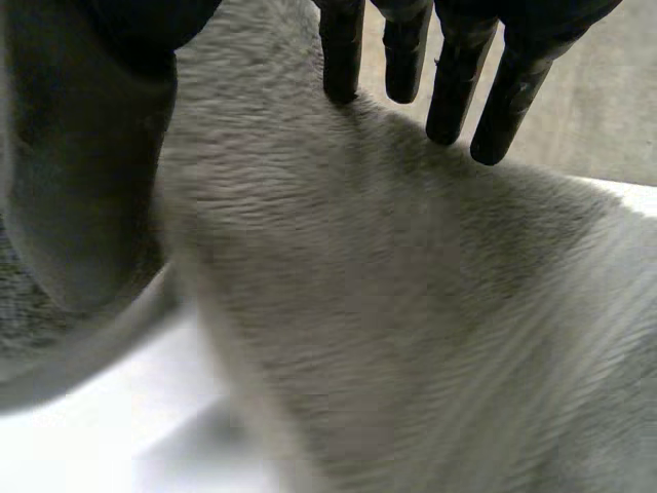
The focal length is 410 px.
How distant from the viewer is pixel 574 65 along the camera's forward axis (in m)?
0.556

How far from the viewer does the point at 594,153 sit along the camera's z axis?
0.571 metres

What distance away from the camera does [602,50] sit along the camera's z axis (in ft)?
1.748

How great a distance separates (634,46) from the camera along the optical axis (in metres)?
0.512

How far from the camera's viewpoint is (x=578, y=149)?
582mm

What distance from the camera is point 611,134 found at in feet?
1.814

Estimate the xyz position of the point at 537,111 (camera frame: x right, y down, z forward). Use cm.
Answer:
(31.8, -19.7, 60.1)

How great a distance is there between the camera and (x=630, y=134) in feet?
1.770

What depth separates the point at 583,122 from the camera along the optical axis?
0.569m

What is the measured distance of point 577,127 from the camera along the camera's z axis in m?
0.575
